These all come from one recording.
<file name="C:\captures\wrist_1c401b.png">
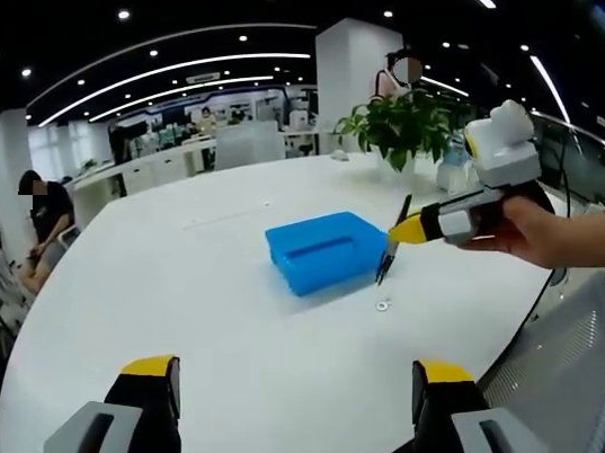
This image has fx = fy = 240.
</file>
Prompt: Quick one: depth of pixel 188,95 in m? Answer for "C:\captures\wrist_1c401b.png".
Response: 4.222

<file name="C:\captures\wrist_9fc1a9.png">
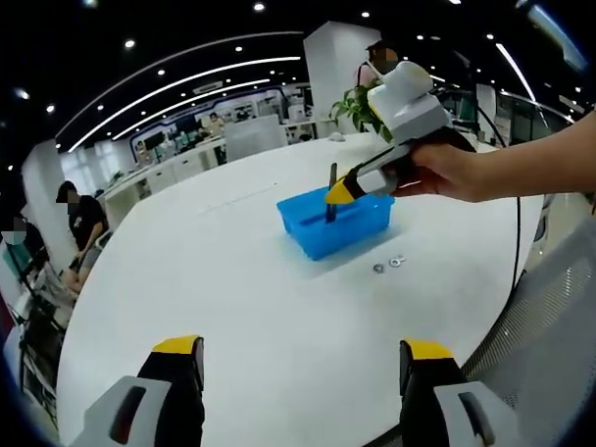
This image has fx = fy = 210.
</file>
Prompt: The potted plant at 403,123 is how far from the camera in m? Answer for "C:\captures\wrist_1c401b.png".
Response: 0.614

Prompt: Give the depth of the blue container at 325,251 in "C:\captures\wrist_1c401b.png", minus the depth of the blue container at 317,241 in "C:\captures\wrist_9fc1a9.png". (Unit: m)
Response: 0.139

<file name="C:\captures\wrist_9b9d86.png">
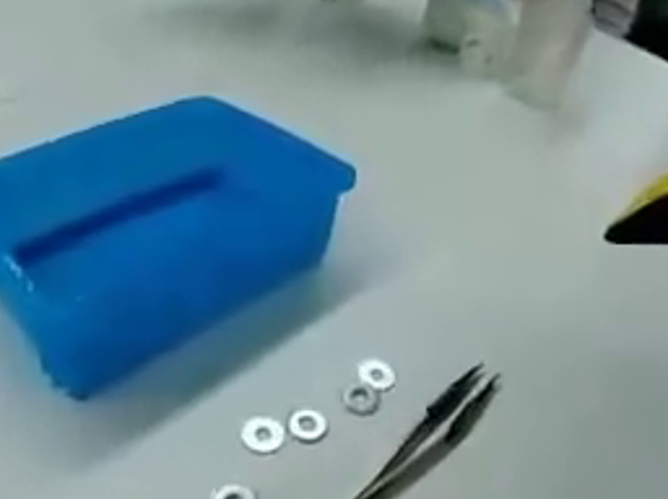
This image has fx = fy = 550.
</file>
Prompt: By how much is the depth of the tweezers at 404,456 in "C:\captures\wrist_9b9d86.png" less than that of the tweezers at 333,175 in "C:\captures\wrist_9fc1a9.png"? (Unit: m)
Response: 0.064

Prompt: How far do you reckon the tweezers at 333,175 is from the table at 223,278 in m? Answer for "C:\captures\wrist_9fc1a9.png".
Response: 0.224

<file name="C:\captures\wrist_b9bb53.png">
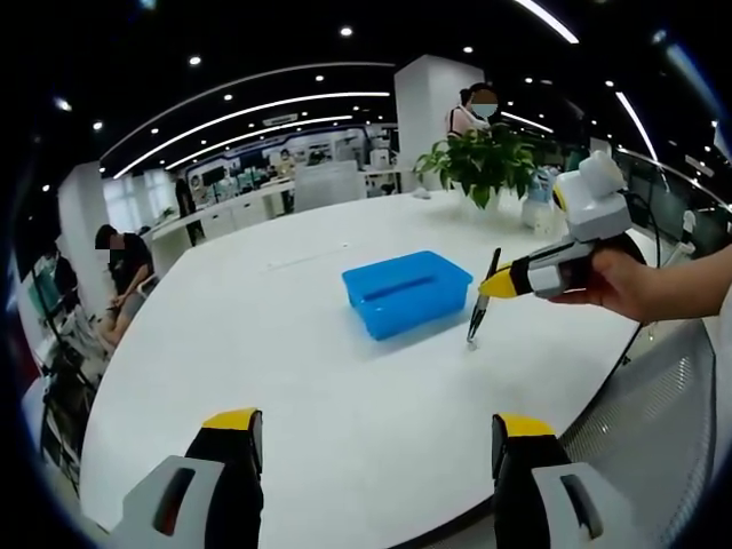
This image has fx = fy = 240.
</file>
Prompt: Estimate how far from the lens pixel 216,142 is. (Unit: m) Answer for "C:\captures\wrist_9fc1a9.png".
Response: 2.431

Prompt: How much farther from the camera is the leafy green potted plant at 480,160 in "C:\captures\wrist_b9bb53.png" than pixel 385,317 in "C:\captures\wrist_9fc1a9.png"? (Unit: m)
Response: 0.344

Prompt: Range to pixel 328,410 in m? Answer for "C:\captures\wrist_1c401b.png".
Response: 0.179

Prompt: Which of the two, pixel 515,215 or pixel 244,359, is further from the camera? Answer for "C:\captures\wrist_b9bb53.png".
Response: pixel 515,215

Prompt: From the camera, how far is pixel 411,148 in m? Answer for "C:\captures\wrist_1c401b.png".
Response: 0.657

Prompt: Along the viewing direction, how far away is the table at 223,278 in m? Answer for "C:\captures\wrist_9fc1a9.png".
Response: 0.302

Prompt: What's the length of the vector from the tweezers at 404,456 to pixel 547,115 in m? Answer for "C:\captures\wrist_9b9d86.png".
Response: 0.496

